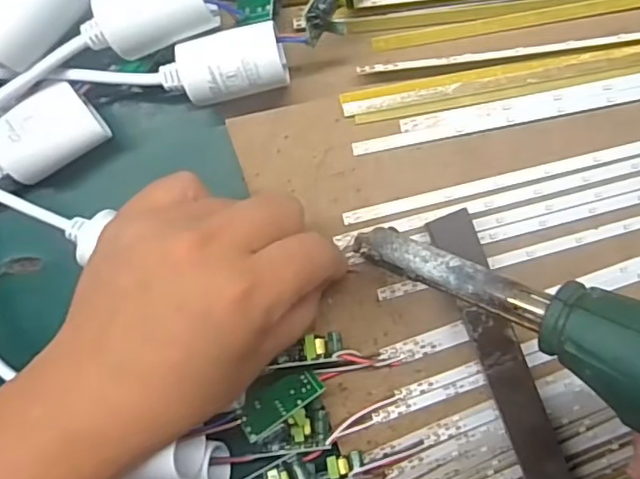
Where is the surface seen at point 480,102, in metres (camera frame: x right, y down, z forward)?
(0.077, -0.065, 0.266)

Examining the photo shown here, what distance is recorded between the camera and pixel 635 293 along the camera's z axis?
26.5 cm

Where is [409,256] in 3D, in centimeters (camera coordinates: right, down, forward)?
(3.6, 0.7, 22.4)

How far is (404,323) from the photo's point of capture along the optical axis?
273 millimetres

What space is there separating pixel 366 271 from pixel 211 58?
0.115m

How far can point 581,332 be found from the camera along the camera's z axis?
0.557 feet

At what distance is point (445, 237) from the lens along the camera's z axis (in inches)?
10.05

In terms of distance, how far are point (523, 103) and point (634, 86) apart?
56mm

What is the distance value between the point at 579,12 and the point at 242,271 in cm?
19.9

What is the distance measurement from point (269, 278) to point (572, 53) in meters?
0.181

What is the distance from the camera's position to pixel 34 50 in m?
0.257

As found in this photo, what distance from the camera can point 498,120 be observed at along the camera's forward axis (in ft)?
0.874

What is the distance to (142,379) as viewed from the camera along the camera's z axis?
203 mm

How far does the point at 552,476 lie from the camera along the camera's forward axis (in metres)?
0.247

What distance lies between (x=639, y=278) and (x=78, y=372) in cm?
24.7

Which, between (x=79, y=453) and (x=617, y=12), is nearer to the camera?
(x=79, y=453)

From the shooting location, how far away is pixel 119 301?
8.27 inches

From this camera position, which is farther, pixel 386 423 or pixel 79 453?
pixel 386 423

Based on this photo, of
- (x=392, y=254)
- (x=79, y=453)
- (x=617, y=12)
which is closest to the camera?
(x=79, y=453)

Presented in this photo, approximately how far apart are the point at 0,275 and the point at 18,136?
0.070m

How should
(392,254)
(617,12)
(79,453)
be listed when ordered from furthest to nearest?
(617,12) > (392,254) > (79,453)

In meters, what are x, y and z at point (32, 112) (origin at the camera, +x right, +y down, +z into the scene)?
(-0.121, -0.054, 0.265)

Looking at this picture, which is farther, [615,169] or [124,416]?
[615,169]
